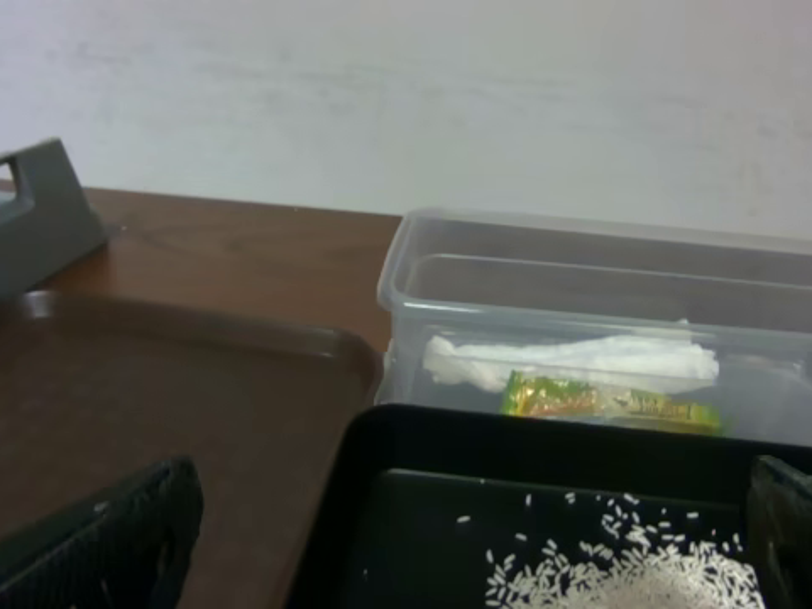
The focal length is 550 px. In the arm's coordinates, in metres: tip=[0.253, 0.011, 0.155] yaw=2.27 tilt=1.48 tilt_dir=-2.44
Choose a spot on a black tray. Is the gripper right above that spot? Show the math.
Black tray: pixel (437, 466)
Where the gripper would land: below the image
Offset right in the image ≈ -0.011 m
Offset up in the image ≈ 0.156 m
Image right, in the arm's axes = (cos(yaw), sin(yaw)) = (cos(2.27), sin(2.27)) = (-0.644, 0.765)
Image up, in the arm's axes = (-sin(yaw), cos(yaw)) = (-0.765, -0.644)
Move = offset right · image right + offset up · image up = -0.011 · (-0.644, 0.765) + 0.156 · (-0.765, -0.644) = (-0.112, -0.109) m
New position = tip + move = (0.253, 0.011) + (-0.112, -0.109) = (0.141, -0.098) m
Length of the move = √((-0.112)² + (-0.109)²) = 0.156 m
Lined up (within 0.02 m)? 0.156 ≥ 0.02, so no
